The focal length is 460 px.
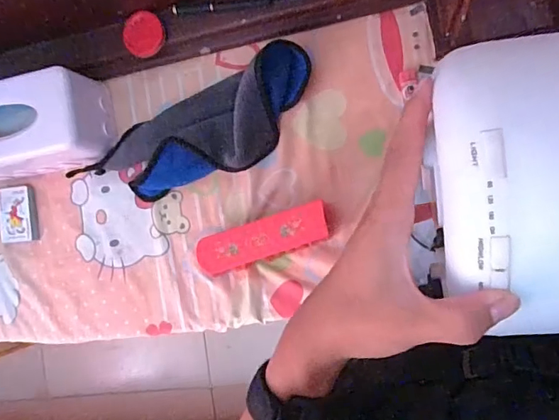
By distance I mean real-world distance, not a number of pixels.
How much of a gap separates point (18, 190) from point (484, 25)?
2.415 ft

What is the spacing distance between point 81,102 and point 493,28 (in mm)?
576

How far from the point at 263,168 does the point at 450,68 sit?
0.436m

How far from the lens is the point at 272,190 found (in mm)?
664

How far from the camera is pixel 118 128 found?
0.714 meters

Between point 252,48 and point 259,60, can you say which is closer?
point 259,60

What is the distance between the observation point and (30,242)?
2.442 ft

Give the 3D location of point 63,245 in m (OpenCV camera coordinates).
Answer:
(-0.347, 0.058, 0.735)

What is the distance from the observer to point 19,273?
29.67 inches

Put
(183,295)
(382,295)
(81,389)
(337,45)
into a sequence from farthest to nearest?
(81,389) > (183,295) > (337,45) > (382,295)

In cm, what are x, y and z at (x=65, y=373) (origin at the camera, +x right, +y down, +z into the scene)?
(-77.0, 58.9, 163.4)

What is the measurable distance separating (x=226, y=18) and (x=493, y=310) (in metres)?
0.578

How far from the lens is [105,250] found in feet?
2.377

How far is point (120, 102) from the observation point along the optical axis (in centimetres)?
71.7

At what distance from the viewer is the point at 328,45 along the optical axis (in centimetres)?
63.7

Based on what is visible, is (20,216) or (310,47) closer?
(310,47)

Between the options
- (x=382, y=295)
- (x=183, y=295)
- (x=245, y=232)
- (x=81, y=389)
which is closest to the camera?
(x=382, y=295)

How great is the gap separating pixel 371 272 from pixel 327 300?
0.103 feet

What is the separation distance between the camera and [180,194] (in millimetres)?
700

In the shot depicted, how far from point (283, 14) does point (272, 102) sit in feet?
0.419

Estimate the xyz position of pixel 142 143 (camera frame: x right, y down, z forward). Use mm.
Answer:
(-203, -97, 679)

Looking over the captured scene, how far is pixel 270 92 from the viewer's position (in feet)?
2.074

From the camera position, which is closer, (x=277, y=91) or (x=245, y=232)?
(x=245, y=232)
